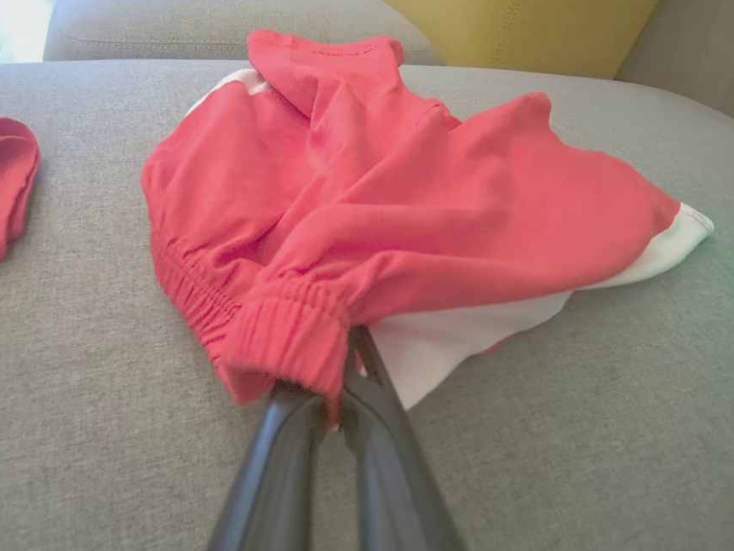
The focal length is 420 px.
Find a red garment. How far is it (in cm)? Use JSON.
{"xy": [328, 144], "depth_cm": 22.2}
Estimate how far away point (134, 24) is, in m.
0.489
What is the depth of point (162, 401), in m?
0.140
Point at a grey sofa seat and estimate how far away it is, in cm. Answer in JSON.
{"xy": [162, 10], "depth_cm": 51.0}
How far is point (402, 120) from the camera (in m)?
0.254
